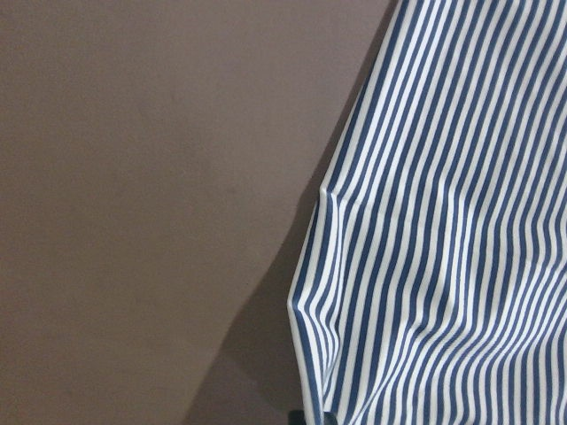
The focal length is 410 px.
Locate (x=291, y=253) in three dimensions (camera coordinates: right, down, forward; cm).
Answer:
(0.4, 1.7, 18.3)

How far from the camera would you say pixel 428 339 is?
18.9 centimetres

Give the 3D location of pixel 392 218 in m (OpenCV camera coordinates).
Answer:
(0.049, 0.002, 0.187)

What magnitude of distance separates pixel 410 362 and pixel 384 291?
0.036 meters

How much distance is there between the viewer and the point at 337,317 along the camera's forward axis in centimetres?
18.2

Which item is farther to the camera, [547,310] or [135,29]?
[547,310]

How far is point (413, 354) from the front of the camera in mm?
188

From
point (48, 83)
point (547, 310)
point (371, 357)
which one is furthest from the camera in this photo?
point (547, 310)

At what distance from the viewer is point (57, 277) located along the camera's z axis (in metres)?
0.166

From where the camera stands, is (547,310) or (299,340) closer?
(299,340)

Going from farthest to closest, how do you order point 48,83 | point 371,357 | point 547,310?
1. point 547,310
2. point 371,357
3. point 48,83

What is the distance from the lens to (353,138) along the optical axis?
0.184 metres

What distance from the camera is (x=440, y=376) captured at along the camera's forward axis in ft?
0.641

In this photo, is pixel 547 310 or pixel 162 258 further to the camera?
pixel 547 310

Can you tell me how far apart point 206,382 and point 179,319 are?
0.031m

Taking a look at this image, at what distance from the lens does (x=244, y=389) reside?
183 mm

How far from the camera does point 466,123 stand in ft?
0.632

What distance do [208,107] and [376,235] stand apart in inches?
3.62

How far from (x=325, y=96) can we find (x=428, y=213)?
2.79 inches

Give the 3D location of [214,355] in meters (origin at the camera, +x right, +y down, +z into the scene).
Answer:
(-0.030, 0.061, 0.179)

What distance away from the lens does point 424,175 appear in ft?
0.623

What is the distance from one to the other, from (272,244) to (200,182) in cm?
4.1
